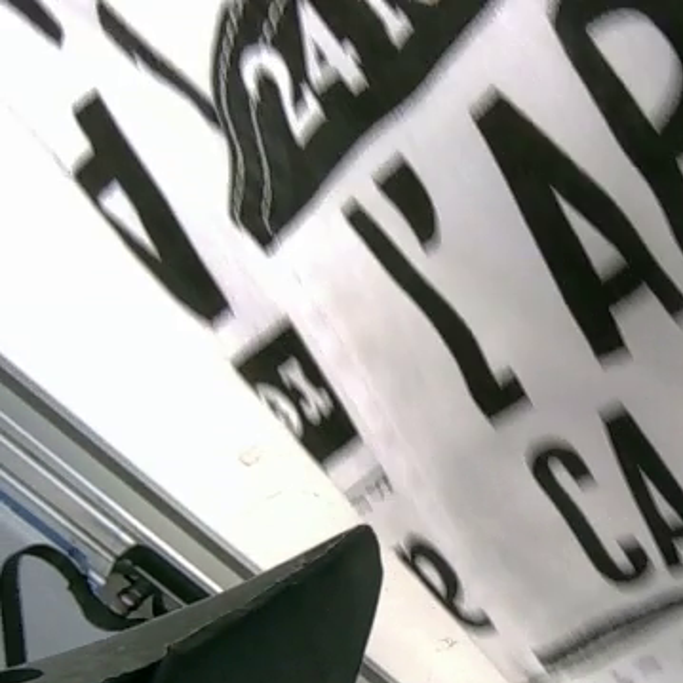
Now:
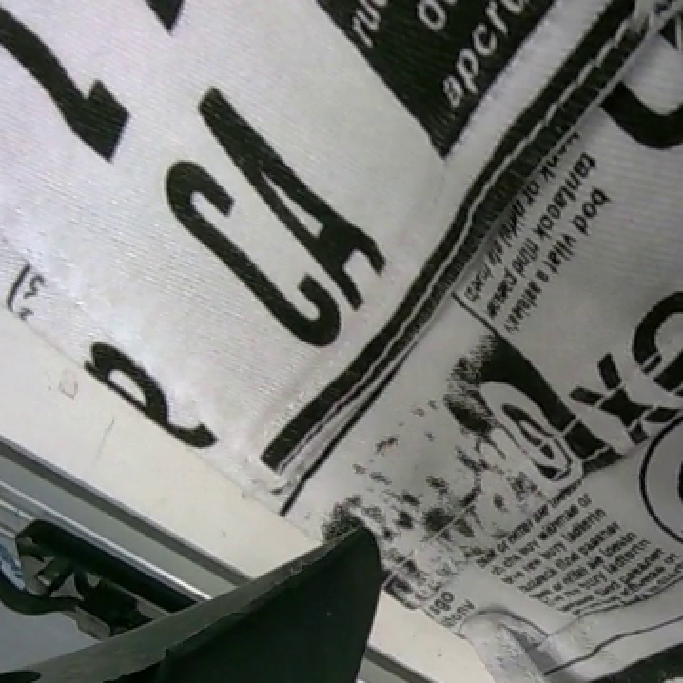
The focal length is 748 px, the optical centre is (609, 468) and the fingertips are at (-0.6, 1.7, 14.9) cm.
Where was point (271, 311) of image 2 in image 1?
[585, 549]
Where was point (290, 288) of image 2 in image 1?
[610, 540]
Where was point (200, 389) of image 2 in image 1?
[500, 593]
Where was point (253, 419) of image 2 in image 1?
[539, 624]
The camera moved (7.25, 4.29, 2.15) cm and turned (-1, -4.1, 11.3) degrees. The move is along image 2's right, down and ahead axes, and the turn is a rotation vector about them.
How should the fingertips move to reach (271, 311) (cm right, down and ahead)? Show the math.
In image 1: (585, 549)
Lens distortion: small
Without the rotation = (585, 549) rotated by (1, 4.1, -11.3) degrees = (653, 534)
Shift in x = 653 - 271 = 382 px
Pixels from centre = 653 - 609 = 44 px
Depth = (focal length · move right - pixels from centre · move ahead) / shift = (748 · 7.25 - 44 · 2.15) / 382 = (5423 - 94.6) / 382 = 5328.4 / 382 = 13.9 cm
Right of the camera = (x - centre x) · depth / focal length = (271 - 609) · 13.9 / 748 = -6.3 cm
Down from the camera = (y - centre y) · depth / focal length = (311 - 468) · 13.9 / 748 = -2.9 cm
Offset = (right, down, depth) - fingertips = (-6.3, -2.9, 13.9) - (-0.6, 1.7, 14.9) = (-5.7, -4.6, -1.0) cm
Would closing now pinch that exact spot? no
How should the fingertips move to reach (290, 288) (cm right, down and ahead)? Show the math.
In image 1: (610, 540)
Lens distortion: small
Without the rotation = (610, 540) rotated by (1, 4.1, -11.3) degrees = (676, 520)
Shift in x = 676 - 290 = 386 px
Pixels from centre = 676 - 609 = 67 px
Depth = (focal length · move right - pixels from centre · move ahead) / shift = (748 · 7.25 - 67 · 2.15) / 386 = (5423 - 144.05) / 386 = 5278.95 / 386 = 13.7 cm
Right of the camera = (x - centre x) · depth / focal length = (290 - 609) · 13.7 / 748 = -5.8 cm
Down from the camera = (y - centre y) · depth / focal length = (288 - 468) · 13.7 / 748 = -3.3 cm
Offset = (right, down, depth) - fingertips = (-5.8, -3.3, 13.7) - (-0.6, 1.7, 14.9) = (-5.2, -5.0, -1.2) cm
Would closing now pinch that exact spot? no
